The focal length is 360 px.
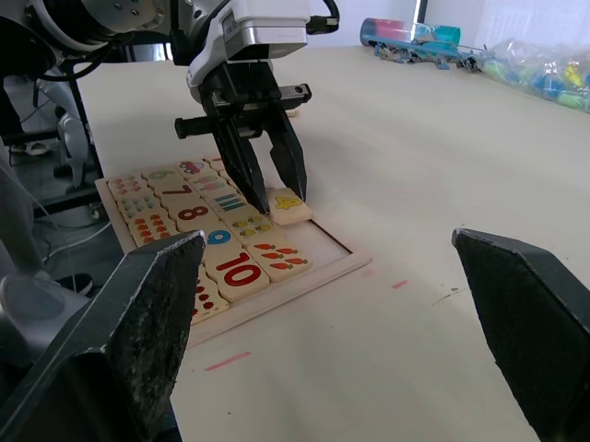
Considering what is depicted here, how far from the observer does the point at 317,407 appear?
0.501ft

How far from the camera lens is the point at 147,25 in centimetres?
28.2

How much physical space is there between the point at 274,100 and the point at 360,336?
0.17 meters

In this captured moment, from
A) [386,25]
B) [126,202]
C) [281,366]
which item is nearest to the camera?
[281,366]

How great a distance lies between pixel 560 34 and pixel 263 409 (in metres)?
0.99

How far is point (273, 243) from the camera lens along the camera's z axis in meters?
0.24

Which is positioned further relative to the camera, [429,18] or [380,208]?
[429,18]

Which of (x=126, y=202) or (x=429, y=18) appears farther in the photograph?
(x=429, y=18)

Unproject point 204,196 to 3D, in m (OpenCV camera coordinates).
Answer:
(-0.072, -0.014, 0.285)

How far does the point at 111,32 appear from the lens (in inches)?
11.25

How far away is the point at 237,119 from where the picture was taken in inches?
10.33

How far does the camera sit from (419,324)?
19.0 centimetres

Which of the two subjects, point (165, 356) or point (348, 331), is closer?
point (165, 356)

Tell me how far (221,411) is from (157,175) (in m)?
0.22

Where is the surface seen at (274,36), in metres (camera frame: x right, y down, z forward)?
(-0.011, -0.102, 0.204)

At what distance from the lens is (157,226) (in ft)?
0.82

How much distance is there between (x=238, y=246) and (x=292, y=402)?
0.352ft

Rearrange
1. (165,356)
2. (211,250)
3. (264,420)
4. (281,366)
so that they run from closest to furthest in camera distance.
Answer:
(165,356) → (264,420) → (281,366) → (211,250)

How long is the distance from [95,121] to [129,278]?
0.46m

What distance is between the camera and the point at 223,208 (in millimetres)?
269

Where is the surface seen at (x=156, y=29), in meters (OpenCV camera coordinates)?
(-0.111, -0.150, 0.285)

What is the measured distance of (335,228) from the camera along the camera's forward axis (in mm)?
258

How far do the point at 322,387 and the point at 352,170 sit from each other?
0.716ft
